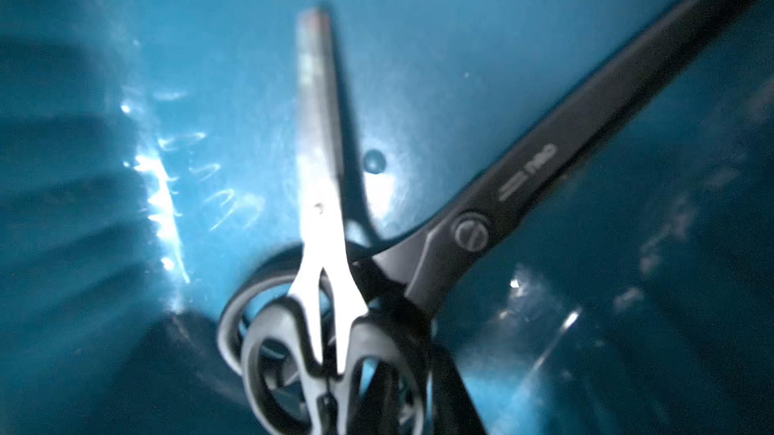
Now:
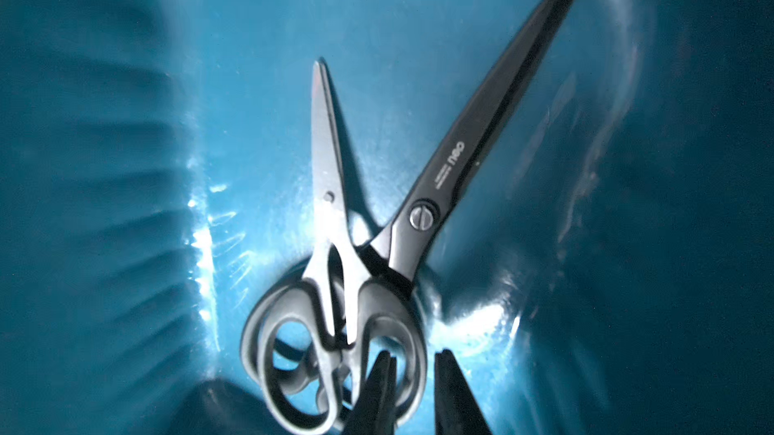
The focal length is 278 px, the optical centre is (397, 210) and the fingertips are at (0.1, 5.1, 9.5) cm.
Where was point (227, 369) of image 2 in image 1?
[199, 300]
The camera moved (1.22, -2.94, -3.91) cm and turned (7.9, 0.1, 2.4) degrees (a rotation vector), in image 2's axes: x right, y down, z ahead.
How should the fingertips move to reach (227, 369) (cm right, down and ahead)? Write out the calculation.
In image 1: (199, 300)
Lens distortion: small
Corrected for the turn = (199, 300) rotated by (-7.9, -0.1, -2.4) degrees = (191, 354)
Shift in x = 191 - 227 = -36 px
Pixels from centre = 191 - 397 = -206 px
Depth = (focal length * move right - pixels from centre * move ahead) / shift = (278 * 1.22 - (-206) * (-3.91)) / (-36) = (339.16 - 805.46) / (-36) = -466.3 / (-36) = 13.0 cm
Right of the camera: about -8.1 cm
Down from the camera: about 7.0 cm
Offset = (right, down, depth) - fingertips = (-8.1, 7.0, 13.0) - (0.1, 5.1, 9.5) = (-8.2, 1.9, 3.5) cm
Between the fingers? no
